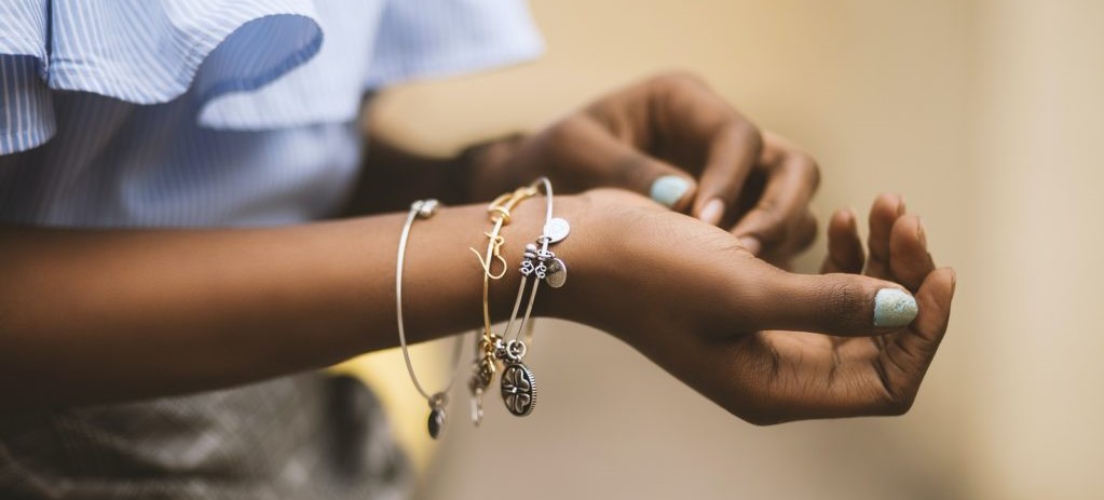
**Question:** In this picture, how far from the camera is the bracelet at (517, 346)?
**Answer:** 0.378 meters

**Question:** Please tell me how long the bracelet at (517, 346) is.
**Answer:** 0.088 meters

